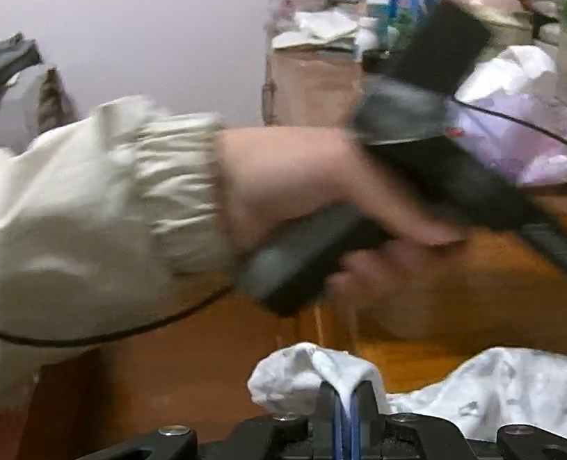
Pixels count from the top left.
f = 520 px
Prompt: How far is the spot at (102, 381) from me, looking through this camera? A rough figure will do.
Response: 1.31 metres or so.

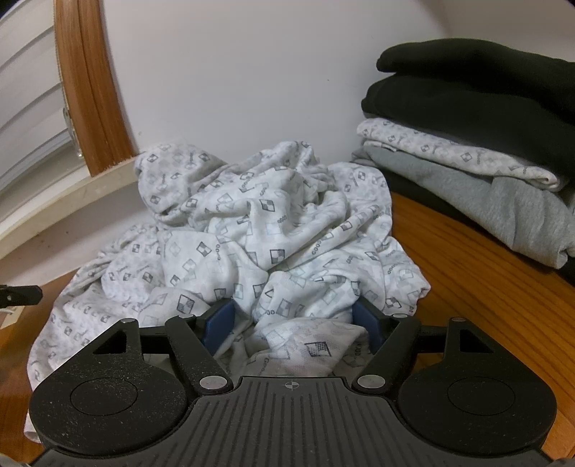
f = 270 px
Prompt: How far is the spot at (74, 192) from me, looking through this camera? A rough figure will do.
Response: 0.25 metres or so.

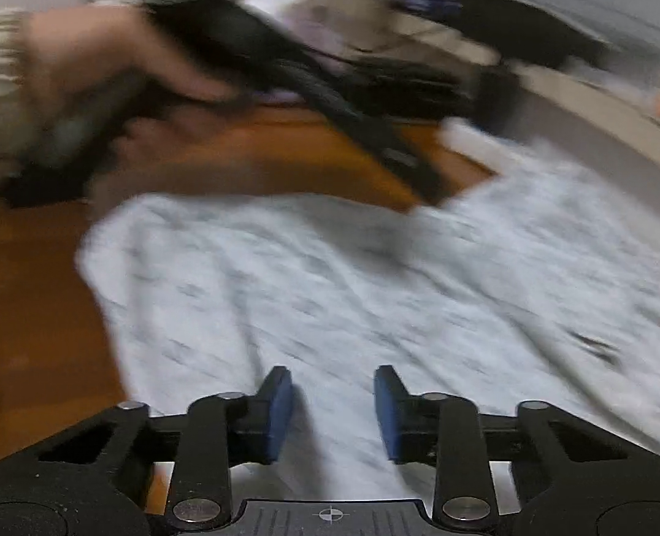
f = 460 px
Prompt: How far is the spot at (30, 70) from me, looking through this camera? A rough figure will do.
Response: 0.19 metres or so.

